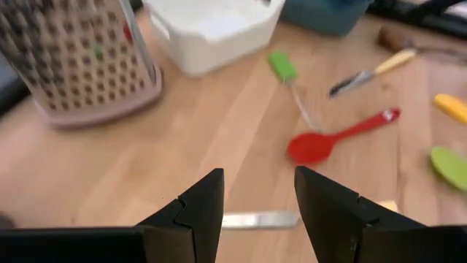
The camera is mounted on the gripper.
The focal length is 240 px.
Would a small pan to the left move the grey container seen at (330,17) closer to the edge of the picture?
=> yes
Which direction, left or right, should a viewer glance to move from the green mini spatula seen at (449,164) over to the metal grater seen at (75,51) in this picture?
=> left
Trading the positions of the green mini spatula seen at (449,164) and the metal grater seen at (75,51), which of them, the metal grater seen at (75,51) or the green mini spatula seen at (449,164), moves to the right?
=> the metal grater
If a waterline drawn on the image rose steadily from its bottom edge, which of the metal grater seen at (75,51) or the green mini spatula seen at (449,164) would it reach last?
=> the metal grater
